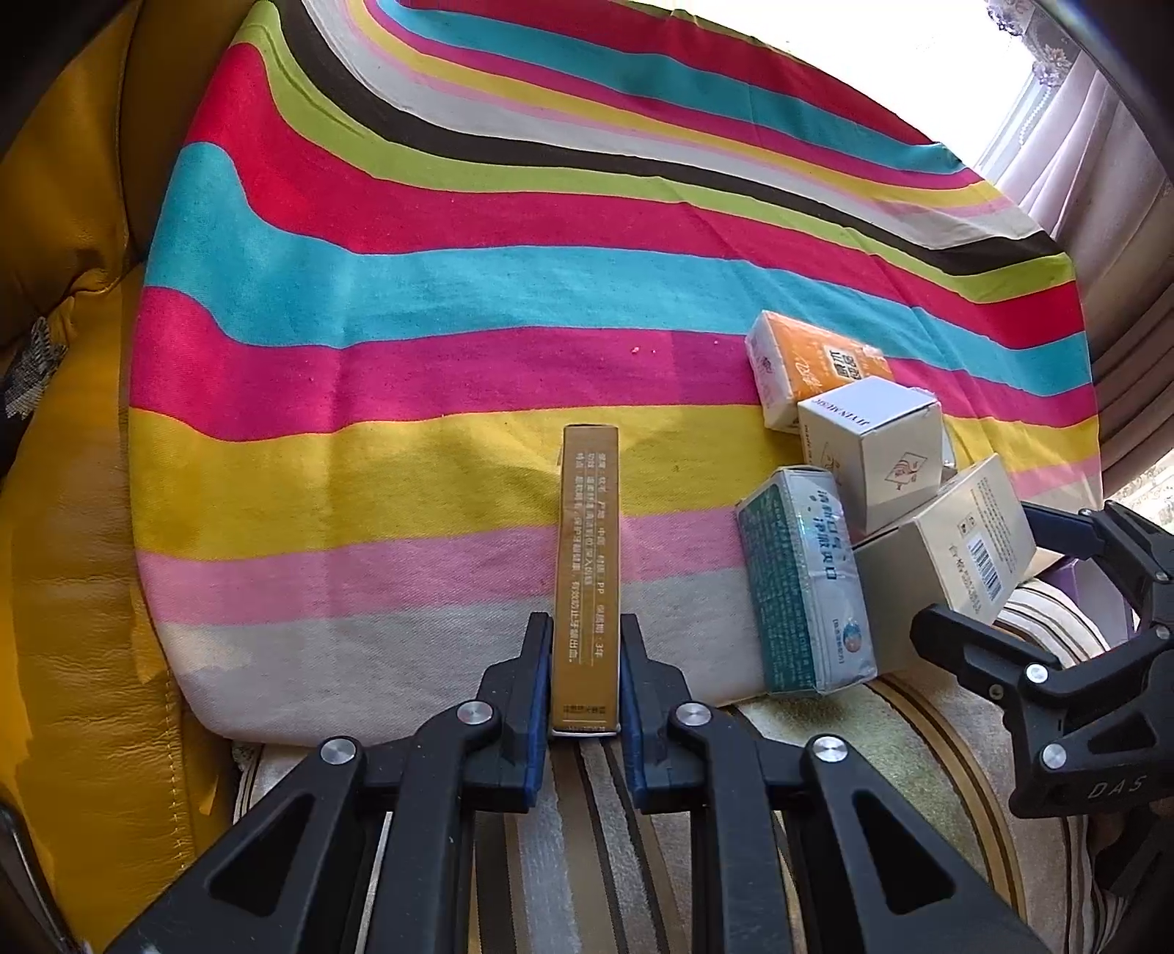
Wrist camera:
Compared with the striped cloth located at (441,309), the slim gold box located at (588,544) is, in distance from the camera, closer.
The vertical direction in the picture that takes the striped cloth located at (441,309) to the slim gold box located at (588,544) is down.
